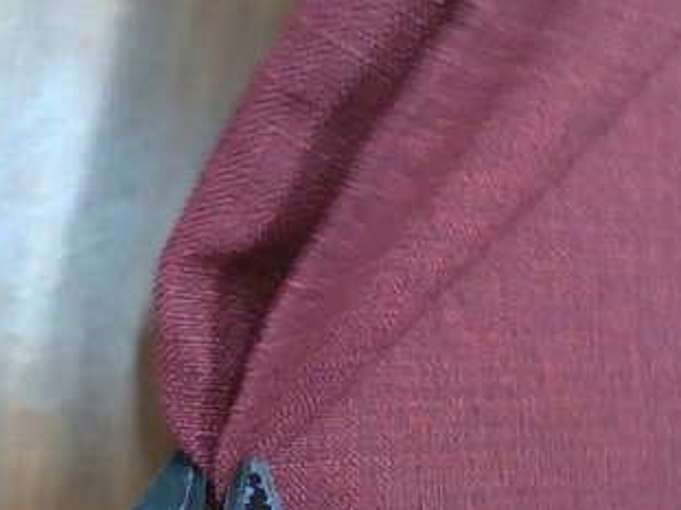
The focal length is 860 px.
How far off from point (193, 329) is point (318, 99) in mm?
49

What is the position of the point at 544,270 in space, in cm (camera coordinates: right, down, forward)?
(4.3, 0.4, 18.8)

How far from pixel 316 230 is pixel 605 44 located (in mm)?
82

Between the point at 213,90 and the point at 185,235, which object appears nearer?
the point at 185,235

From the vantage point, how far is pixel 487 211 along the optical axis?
0.590 ft

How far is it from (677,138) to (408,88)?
74mm

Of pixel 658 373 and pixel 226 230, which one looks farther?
pixel 658 373

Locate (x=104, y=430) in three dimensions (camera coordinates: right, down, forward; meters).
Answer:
(-0.045, 0.033, 0.156)

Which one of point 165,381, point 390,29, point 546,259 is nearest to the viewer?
point 165,381

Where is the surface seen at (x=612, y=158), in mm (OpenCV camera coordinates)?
(60, -21, 198)

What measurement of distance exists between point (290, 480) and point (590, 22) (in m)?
0.118

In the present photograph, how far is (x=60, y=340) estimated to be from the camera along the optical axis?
0.513 ft

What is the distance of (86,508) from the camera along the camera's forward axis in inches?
6.00

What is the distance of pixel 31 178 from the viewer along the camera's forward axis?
0.525 ft

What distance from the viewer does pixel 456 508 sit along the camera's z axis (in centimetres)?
17.0

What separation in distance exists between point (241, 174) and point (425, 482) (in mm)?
71

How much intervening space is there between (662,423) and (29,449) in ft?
0.441

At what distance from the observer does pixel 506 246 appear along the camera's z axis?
7.31 inches

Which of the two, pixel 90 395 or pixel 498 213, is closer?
pixel 90 395

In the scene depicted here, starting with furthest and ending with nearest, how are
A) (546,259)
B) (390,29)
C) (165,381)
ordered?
(546,259)
(390,29)
(165,381)

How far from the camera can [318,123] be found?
162 mm

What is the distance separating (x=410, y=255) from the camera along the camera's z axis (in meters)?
0.171

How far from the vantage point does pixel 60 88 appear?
0.165m
